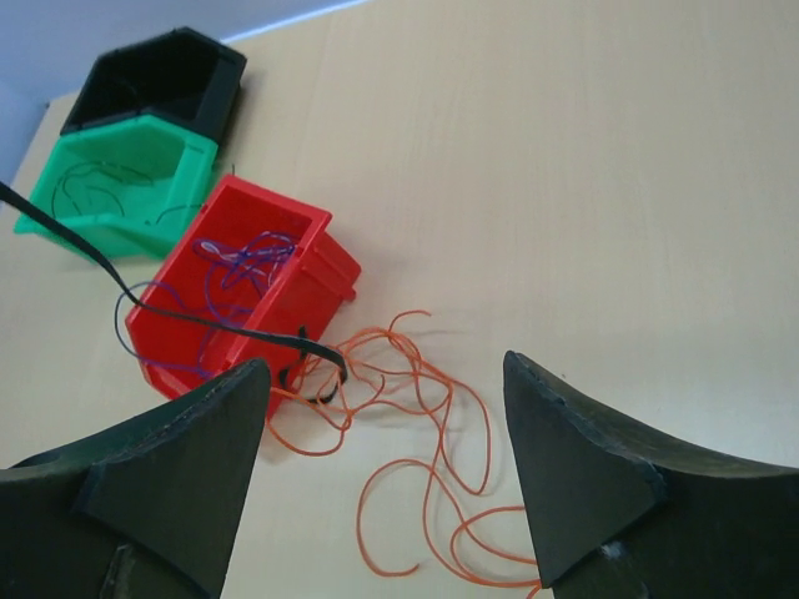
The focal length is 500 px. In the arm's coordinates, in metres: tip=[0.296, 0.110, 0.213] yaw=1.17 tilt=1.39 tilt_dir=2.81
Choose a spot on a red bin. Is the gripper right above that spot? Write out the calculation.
Red bin: pixel (181, 352)
Going straight down, the gripper lands at: (514, 470)
Offset right in the picture ~ -0.267 m
Offset up in the picture ~ 0.115 m
Picture right, in the arm's axes = (cos(yaw), sin(yaw)) = (cos(1.17), sin(1.17)) = (0.390, 0.921)
Picture up, in the arm's axes = (-sin(yaw), cos(yaw)) = (-0.921, 0.390)
Move = offset right * picture right + offset up * picture up = -0.267 * (0.390, 0.921) + 0.115 * (-0.921, 0.390) = (-0.210, -0.201) m
New position = tip + move = (0.296, 0.110) + (-0.210, -0.201) = (0.086, -0.091) m
Distance to move = sqrt((-0.210)**2 + (-0.201)**2) = 0.291 m
Lined up (within 0.02 m)? 0.291 >= 0.02, so no
